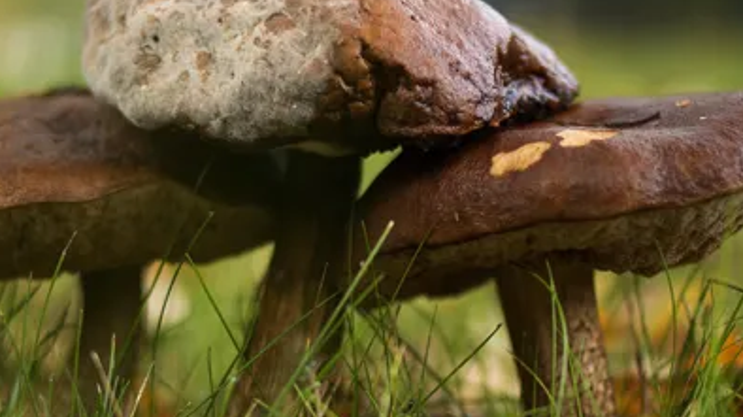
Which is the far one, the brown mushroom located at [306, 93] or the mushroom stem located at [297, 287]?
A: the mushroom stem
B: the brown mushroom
A: the mushroom stem
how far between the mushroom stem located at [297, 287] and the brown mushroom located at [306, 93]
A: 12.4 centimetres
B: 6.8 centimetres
B: 6.8 centimetres
